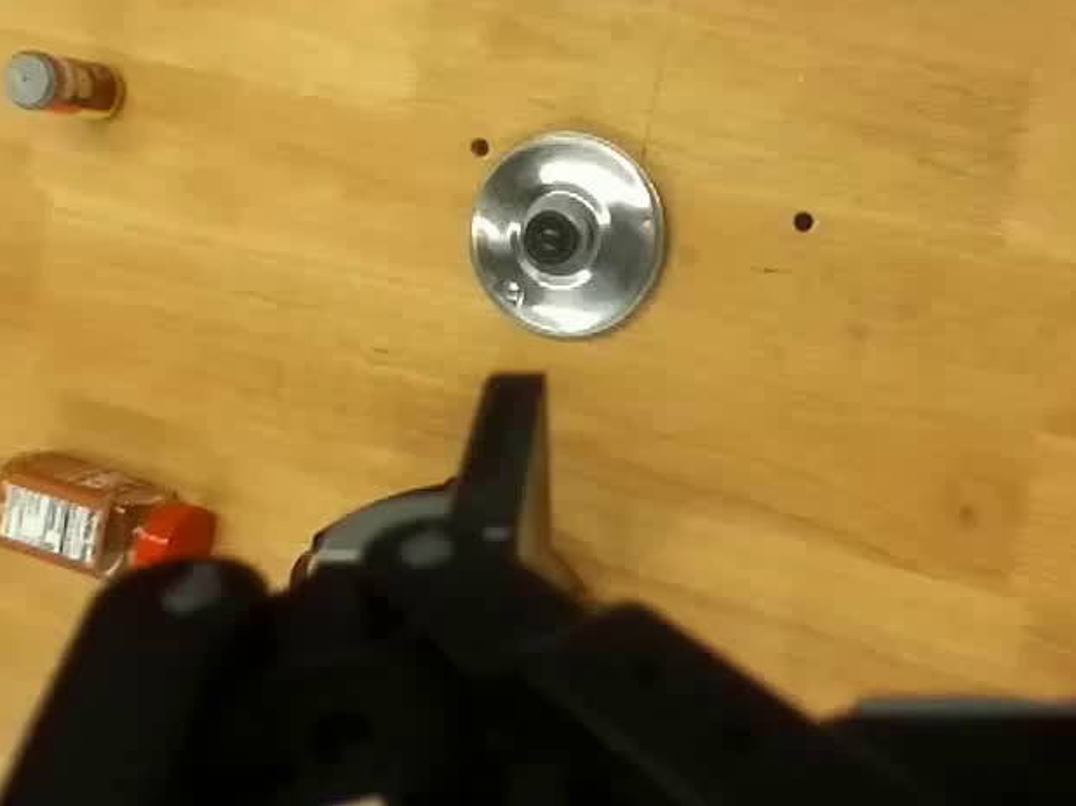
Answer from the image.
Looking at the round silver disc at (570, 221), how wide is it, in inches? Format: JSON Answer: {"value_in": 3.7}
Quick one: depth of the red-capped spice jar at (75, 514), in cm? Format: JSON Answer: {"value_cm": 62.0}
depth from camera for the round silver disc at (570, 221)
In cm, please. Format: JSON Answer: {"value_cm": 58.0}
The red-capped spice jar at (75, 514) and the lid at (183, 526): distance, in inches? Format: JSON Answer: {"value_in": 2.0}
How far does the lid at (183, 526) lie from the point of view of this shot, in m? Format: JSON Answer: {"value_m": 0.626}
